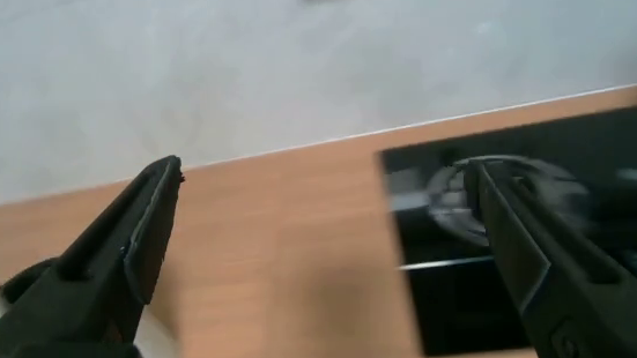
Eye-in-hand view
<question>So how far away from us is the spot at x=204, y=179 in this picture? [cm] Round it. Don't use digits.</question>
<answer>eighty-four centimetres</answer>
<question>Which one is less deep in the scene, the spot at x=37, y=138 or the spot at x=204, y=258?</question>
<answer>the spot at x=204, y=258</answer>
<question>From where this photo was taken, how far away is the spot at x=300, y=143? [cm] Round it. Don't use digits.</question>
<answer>eighty-six centimetres</answer>
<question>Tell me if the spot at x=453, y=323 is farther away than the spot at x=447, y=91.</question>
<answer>nope</answer>
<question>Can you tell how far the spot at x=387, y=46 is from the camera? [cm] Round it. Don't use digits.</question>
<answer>seventy-three centimetres</answer>
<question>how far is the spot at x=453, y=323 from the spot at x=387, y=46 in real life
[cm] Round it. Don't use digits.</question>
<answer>fifty centimetres</answer>
